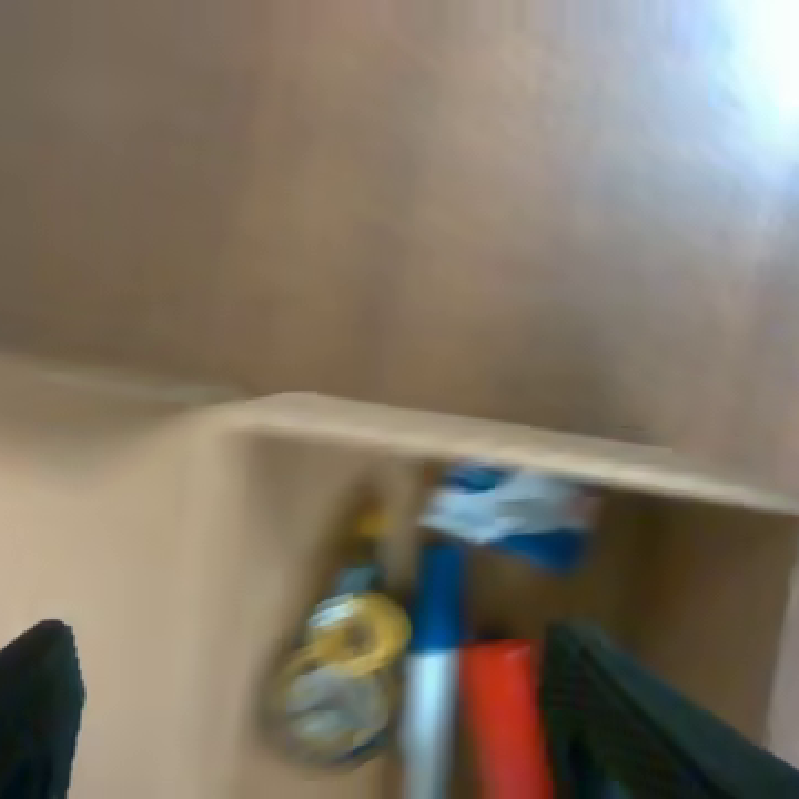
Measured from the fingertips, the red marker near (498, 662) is 16.4 centimeters away.
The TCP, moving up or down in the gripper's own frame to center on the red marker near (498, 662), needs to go 11.1 centimeters down.
